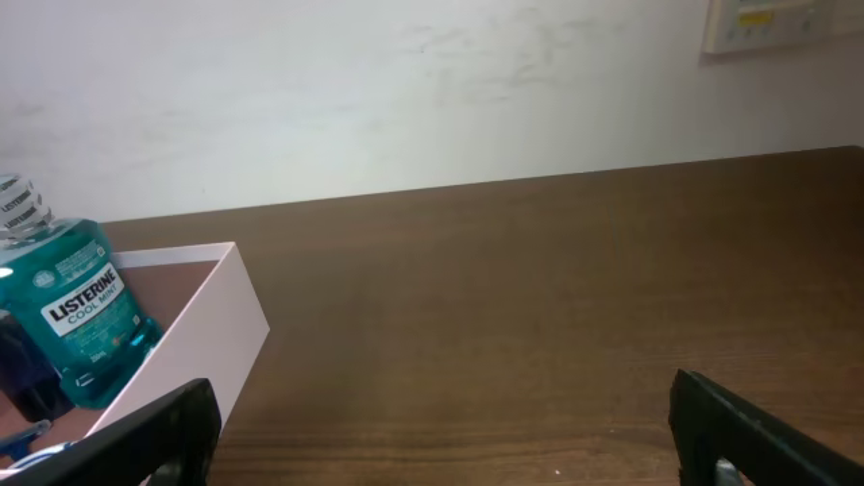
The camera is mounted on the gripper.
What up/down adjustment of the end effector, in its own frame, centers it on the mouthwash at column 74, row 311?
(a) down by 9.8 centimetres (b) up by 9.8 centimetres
(a) down by 9.8 centimetres
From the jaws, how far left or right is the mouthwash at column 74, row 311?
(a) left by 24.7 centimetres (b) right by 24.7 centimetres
(a) left by 24.7 centimetres
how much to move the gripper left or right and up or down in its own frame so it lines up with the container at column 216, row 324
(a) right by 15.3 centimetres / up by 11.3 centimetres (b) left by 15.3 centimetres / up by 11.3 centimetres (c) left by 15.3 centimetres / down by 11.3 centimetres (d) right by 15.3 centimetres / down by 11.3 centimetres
(c) left by 15.3 centimetres / down by 11.3 centimetres
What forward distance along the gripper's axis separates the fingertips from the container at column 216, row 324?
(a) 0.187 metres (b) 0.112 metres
(a) 0.187 metres
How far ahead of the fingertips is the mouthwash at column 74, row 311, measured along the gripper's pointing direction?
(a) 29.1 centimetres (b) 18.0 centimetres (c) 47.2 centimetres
(b) 18.0 centimetres
